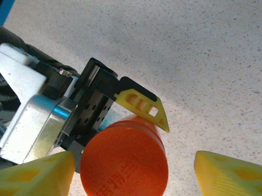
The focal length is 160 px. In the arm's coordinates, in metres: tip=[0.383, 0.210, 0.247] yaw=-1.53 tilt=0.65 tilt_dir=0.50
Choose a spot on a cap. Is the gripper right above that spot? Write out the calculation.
Cap: pixel (124, 161)
Where the gripper would land: (133, 159)
Gap right in the image ≈ -0.003 m
Gap up in the image ≈ 0.000 m
Image right, in the arm's axes = (cos(yaw), sin(yaw)) = (cos(-1.53), sin(-1.53)) = (0.041, -0.999)
Image up, in the arm's axes = (-sin(yaw), cos(yaw)) = (0.999, 0.041)
Move = gap right * image right + gap up * image up = -0.003 * (0.041, -0.999) + 0.000 * (0.999, 0.041) = (0.000, 0.003) m
Goal = tip + move = (0.383, 0.210) + (0.000, 0.003) = (0.383, 0.213) m
Length of the move = sqrt(0.000^2 + 0.003^2) = 0.003 m
Lined up (within 0.02 m)? 0.003 < 0.02, so yes
